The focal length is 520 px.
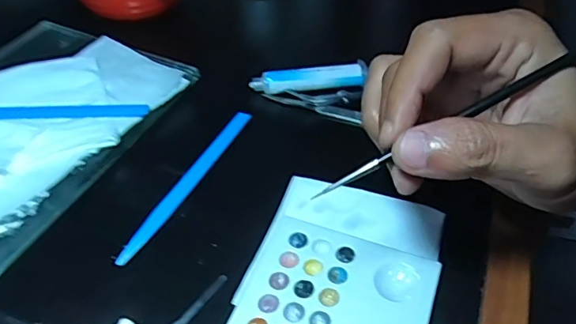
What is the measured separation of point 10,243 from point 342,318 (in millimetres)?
188

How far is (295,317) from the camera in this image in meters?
0.260

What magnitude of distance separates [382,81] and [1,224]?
224 mm

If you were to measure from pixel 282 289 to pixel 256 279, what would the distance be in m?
0.017

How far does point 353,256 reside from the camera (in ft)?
0.927

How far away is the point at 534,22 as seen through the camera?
205mm

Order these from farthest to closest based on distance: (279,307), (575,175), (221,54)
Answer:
(221,54)
(279,307)
(575,175)

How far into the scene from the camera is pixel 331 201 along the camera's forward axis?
31.8 centimetres

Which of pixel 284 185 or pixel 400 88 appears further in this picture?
pixel 284 185

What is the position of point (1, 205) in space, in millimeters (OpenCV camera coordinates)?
(-162, 25, 310)

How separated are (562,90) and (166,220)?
0.224 meters

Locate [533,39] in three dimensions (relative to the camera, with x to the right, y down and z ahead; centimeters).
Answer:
(10.0, -5.0, 20.4)

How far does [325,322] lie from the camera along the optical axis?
0.842 feet

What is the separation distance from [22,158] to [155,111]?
3.38 inches

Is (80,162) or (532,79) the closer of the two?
(532,79)

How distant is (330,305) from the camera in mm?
263

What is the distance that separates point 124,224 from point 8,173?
0.076 metres

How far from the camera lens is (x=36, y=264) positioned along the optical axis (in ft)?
0.978

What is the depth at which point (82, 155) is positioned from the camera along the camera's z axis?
1.109 ft

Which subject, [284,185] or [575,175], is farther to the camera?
[284,185]

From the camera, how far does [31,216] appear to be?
310 mm

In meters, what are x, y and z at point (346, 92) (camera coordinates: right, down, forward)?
(0.043, -0.051, 0.381)

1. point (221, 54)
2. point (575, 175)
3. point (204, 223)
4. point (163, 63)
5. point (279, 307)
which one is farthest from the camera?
point (221, 54)
